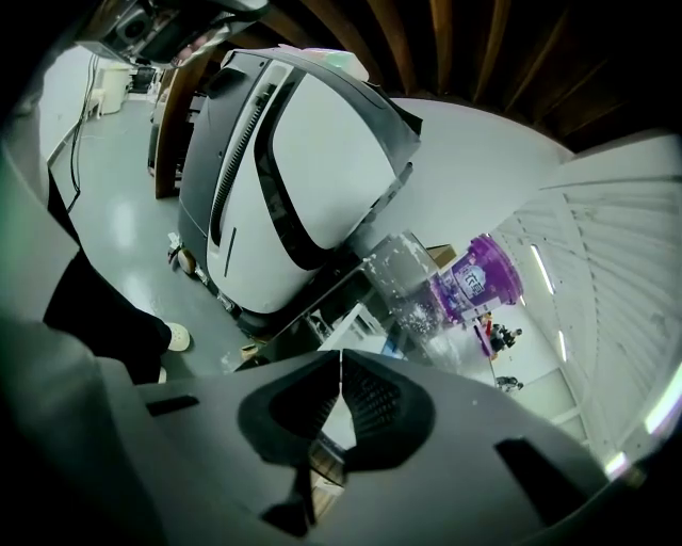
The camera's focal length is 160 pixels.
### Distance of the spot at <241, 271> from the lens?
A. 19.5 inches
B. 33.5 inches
A

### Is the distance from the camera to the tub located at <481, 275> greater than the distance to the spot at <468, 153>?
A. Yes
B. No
B

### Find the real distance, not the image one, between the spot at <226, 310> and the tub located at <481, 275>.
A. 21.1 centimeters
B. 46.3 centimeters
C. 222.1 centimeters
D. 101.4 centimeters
D

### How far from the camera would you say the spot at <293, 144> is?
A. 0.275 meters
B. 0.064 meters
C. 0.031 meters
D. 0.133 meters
A

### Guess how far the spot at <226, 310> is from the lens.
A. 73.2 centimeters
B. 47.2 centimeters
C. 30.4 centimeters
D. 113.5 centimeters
A

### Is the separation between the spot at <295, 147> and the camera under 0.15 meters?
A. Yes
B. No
B

